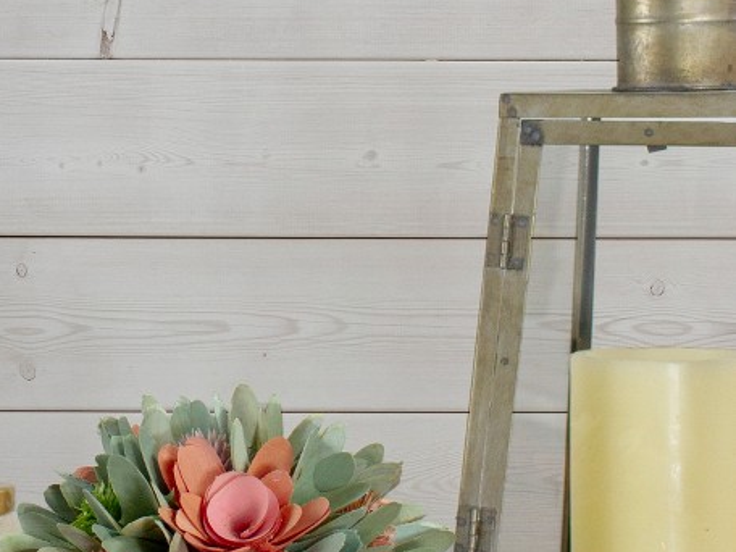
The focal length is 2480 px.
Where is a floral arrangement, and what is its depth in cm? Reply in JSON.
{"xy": [225, 541], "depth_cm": 125.6}
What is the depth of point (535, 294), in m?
1.472
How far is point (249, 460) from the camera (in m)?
1.313
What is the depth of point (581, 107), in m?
1.450
